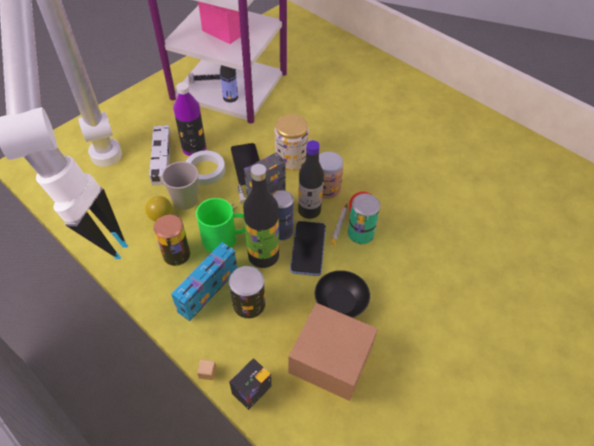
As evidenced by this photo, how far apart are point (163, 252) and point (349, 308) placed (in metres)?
0.447

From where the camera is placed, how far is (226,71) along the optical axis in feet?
5.020

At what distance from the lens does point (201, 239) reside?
4.234 ft

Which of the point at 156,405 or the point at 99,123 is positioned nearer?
the point at 99,123

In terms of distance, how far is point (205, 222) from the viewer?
1308 mm

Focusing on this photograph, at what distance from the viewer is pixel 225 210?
128.8 cm

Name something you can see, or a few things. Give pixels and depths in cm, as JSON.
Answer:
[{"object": "phone", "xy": [308, 248], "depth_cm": 130.3}, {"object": "box", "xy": [205, 281], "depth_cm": 115.4}, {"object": "mug", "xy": [216, 216], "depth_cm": 131.6}, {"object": "cup", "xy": [180, 179], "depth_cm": 138.4}]

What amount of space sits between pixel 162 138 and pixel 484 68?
951mm

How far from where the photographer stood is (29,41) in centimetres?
85.6

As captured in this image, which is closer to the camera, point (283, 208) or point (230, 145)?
point (283, 208)

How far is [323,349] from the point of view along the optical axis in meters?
1.062

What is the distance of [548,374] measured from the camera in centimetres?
112.7

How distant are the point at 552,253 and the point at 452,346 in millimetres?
380

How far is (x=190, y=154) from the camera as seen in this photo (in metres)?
1.491

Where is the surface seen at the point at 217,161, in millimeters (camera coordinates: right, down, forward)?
(-219, -167, 1469)

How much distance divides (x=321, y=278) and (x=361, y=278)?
0.091 metres

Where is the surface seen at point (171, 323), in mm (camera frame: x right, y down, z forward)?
(-279, 223, 1185)

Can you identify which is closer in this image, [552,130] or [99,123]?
[99,123]
